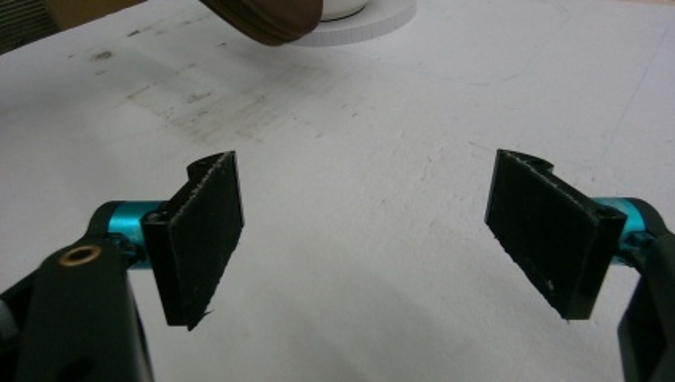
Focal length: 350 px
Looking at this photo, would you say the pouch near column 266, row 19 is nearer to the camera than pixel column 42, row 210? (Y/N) N
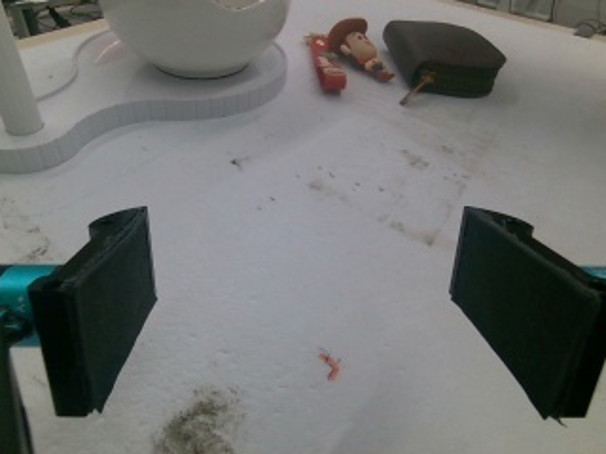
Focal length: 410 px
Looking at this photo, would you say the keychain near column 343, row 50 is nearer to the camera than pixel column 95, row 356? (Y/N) N
